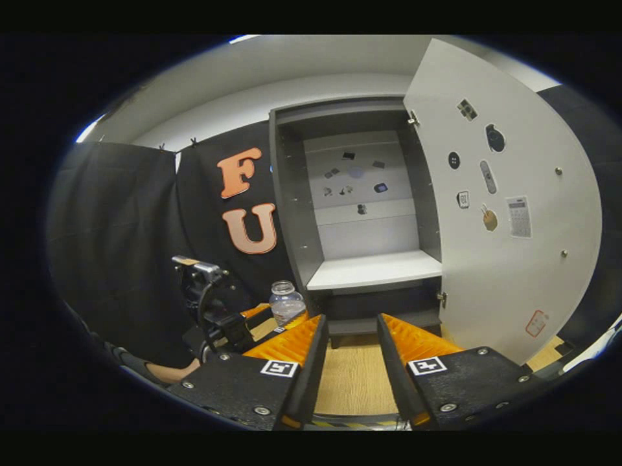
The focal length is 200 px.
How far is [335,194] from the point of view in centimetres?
76.8

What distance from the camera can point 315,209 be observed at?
791 millimetres

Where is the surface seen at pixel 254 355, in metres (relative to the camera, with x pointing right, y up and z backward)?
(-0.035, -0.073, -0.083)

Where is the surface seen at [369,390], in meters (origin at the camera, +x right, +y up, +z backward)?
(0.125, -0.465, -0.323)

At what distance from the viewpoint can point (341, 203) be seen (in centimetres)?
76.9

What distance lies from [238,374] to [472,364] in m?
0.103

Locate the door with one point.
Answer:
[516, 259]

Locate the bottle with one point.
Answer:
[287, 302]

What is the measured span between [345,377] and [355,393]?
0.277 feet

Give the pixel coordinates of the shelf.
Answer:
(372,270)

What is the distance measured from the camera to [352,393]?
1.094 ft

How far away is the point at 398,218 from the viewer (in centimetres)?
73.5

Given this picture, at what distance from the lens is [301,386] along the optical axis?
5.5 centimetres

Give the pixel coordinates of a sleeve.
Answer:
(126,359)

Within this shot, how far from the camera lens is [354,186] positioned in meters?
0.748

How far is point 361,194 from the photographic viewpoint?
0.749m

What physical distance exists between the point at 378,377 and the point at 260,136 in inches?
46.02

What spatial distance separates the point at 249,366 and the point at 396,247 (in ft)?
2.587

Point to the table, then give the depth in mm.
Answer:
[354, 382], 373 mm

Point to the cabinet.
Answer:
[288,214]
